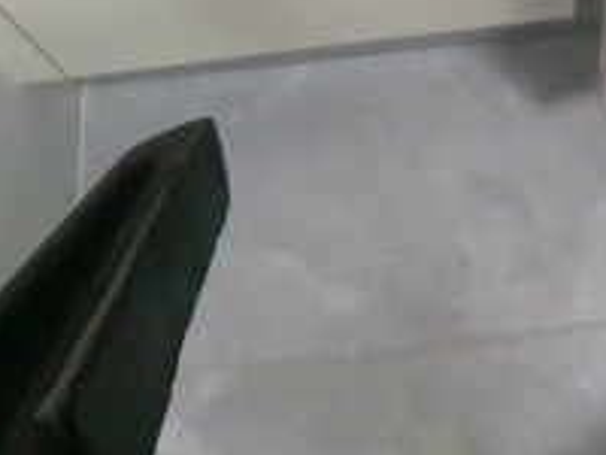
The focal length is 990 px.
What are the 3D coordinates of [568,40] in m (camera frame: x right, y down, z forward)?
(0.232, -0.165, 0.847)

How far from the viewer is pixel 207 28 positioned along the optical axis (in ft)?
2.415

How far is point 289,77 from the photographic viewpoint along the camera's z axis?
35.14 inches

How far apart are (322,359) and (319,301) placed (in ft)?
0.157

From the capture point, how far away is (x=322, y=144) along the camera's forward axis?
34.17 inches

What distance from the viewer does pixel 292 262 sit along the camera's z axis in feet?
2.768

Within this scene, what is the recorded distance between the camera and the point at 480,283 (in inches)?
31.70

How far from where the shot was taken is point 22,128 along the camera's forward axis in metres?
0.786

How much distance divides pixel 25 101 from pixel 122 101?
0.127 metres

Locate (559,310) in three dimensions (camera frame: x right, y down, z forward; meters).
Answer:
(0.206, 0.068, 0.782)

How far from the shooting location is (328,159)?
2.833 ft

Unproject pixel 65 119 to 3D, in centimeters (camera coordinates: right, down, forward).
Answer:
(-18.6, -8.8, 86.0)

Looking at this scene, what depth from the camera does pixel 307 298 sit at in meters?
0.832

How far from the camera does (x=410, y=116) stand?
0.859 metres
